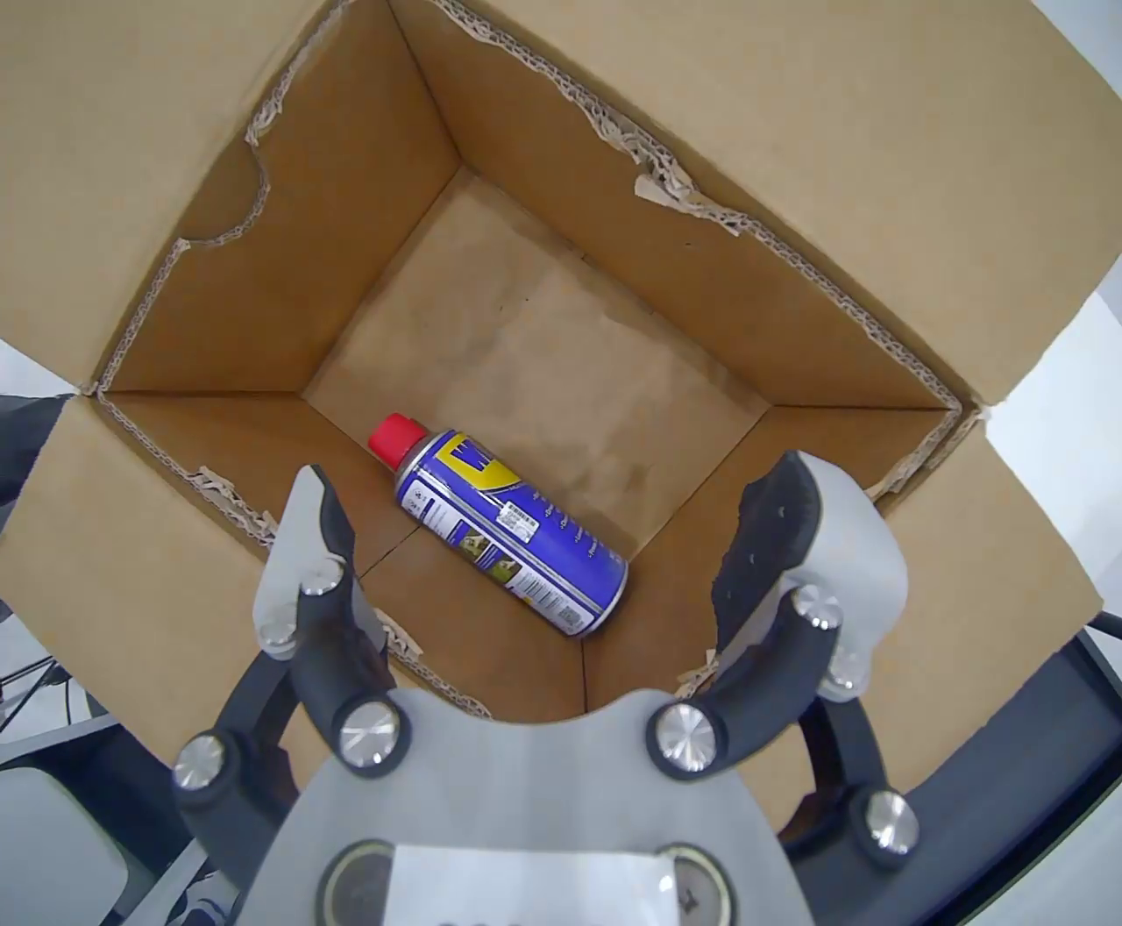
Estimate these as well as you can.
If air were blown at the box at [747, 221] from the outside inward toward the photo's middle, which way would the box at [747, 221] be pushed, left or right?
left
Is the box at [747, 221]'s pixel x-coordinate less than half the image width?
no
